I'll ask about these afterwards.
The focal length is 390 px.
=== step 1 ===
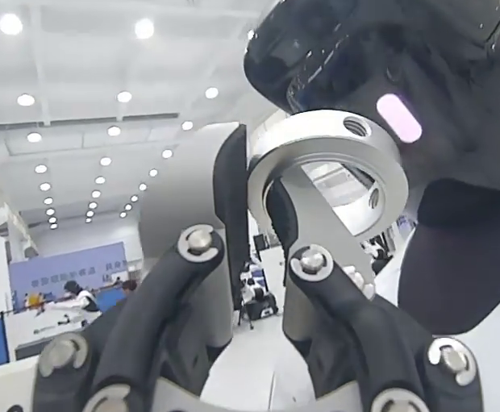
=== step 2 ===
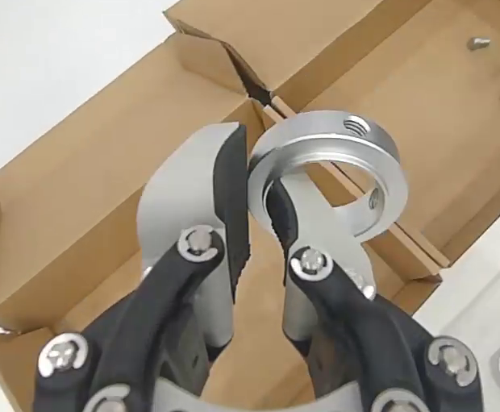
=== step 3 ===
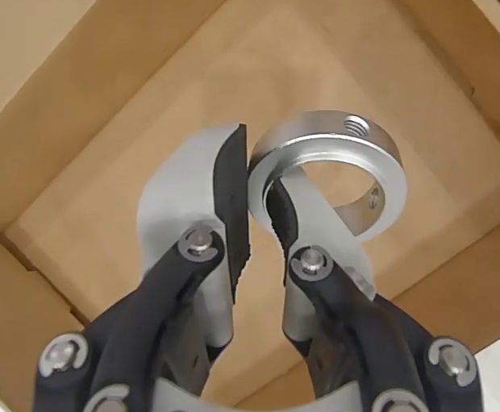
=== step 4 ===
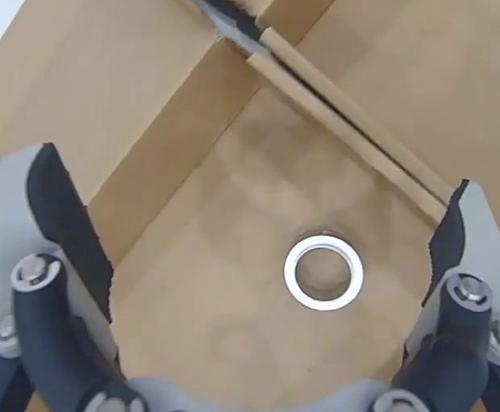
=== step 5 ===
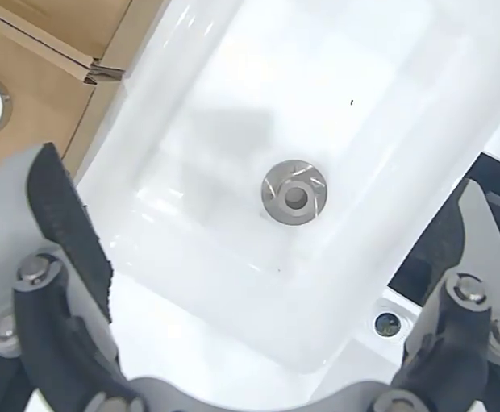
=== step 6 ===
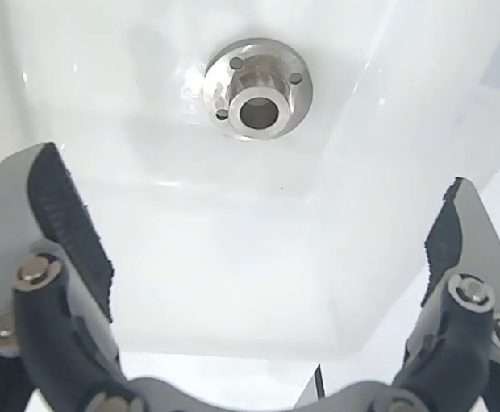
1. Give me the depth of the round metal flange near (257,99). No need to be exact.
The round metal flange near (257,99) has a depth from the camera of 0.2 m.
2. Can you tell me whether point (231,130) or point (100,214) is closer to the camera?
Of point (231,130) and point (100,214), nearest the camera position is point (231,130).
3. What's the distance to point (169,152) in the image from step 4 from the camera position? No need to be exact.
From the lens, point (169,152) in the image from step 4 is about 0.2 m away.
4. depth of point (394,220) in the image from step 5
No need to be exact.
The z-distance from the camera to point (394,220) in the image from step 5 is 0.3 m.
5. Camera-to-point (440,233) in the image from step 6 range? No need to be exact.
The estimated depth of point (440,233) in the image from step 6 from the camera is 0.1 m.
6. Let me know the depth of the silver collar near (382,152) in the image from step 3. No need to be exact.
The range from the camera to the silver collar near (382,152) in the image from step 3 is 0.1 m.
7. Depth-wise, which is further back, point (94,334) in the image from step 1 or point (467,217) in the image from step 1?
Of point (94,334) in the image from step 1 and point (467,217) in the image from step 1, the one with the larger depth is point (467,217) in the image from step 1.
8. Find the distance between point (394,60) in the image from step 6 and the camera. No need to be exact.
The estimated depth of point (394,60) in the image from step 6 from the camera is 0.2 m.
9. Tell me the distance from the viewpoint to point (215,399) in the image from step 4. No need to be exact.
Along the camera's viewing axis, point (215,399) in the image from step 4 is 0.3 m out.
